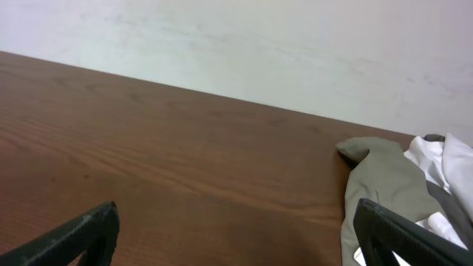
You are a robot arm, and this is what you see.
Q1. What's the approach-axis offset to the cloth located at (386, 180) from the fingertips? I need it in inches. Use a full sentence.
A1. The forward distance from the fingertips along the gripper's axis to the cloth located at (386, 180) is 7.1 inches.

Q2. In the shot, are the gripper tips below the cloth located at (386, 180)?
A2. Yes.

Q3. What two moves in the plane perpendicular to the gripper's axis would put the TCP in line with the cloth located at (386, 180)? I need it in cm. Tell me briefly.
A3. Move the gripper 19.3 centimeters right and 11.1 centimeters down.

